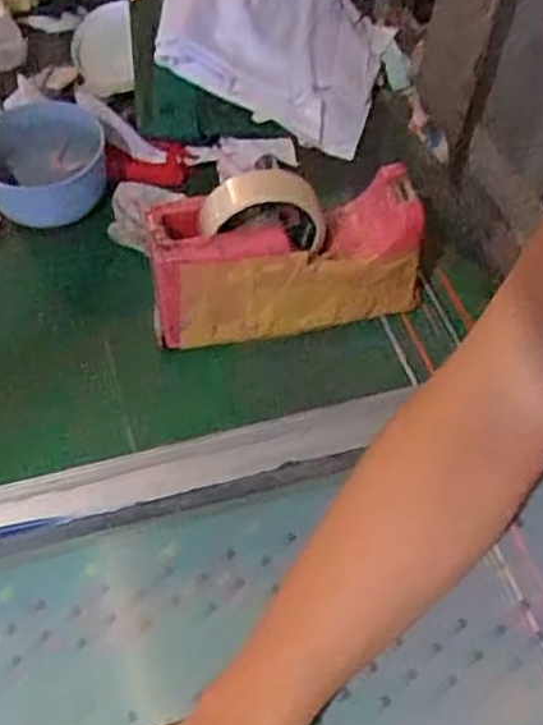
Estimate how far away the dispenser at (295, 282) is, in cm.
59.2
